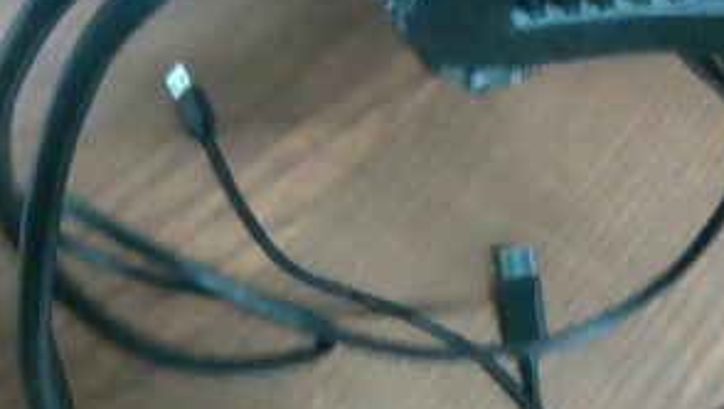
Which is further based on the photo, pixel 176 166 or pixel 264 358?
pixel 176 166

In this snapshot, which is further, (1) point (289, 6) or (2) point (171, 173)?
(1) point (289, 6)

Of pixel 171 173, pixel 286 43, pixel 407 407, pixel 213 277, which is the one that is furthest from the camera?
pixel 286 43

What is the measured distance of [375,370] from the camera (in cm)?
30.1

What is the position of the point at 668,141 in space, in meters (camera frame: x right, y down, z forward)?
(0.138, -0.028, 0.355)

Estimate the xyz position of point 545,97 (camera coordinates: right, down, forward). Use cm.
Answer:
(8.4, -4.9, 36.3)

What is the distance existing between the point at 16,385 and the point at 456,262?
0.565ft

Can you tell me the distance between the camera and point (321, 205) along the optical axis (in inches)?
13.10

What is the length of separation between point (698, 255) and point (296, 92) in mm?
186

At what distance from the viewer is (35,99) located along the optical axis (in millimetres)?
349

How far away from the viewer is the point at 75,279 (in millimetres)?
314

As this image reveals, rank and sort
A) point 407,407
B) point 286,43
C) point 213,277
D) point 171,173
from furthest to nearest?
point 286,43, point 171,173, point 213,277, point 407,407

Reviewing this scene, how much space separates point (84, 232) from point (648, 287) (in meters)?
0.228

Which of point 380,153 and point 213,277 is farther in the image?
point 380,153

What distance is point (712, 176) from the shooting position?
1.140 ft

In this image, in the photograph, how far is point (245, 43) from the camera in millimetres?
369

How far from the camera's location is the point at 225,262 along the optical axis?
1.047 ft

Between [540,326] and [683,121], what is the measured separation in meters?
0.125

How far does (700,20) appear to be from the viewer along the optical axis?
0.377 feet

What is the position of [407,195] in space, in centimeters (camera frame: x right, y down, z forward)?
(1.9, -0.3, 33.6)

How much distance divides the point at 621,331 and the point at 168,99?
0.703 feet

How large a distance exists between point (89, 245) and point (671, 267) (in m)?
0.236

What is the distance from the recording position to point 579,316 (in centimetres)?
31.5
